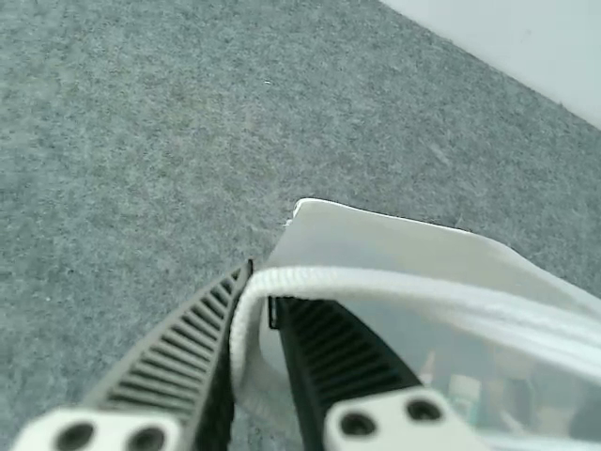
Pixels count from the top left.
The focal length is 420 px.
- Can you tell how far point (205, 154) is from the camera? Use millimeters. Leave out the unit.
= 312
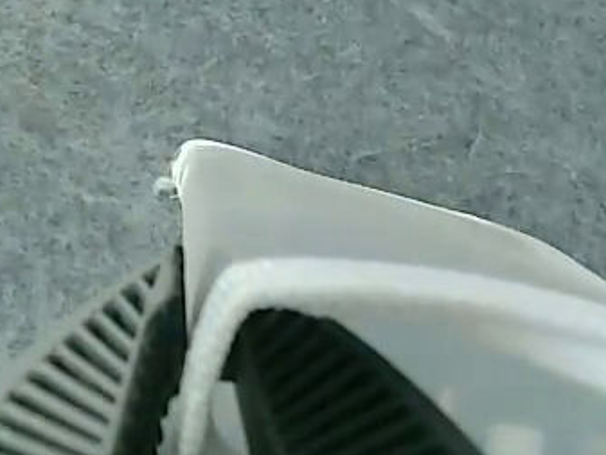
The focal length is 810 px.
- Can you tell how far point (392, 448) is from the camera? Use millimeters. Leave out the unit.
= 93
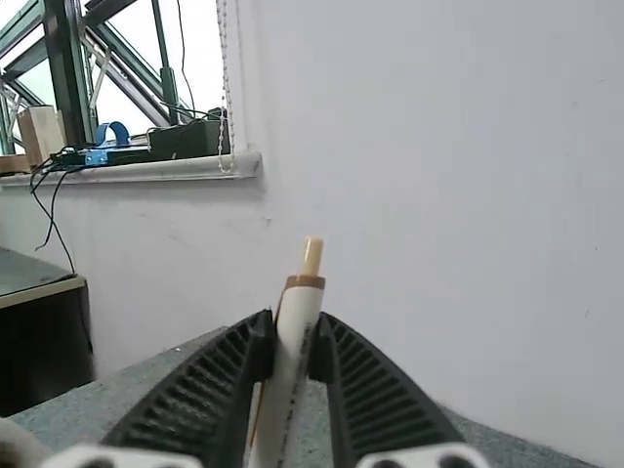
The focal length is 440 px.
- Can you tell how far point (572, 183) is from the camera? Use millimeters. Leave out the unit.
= 317
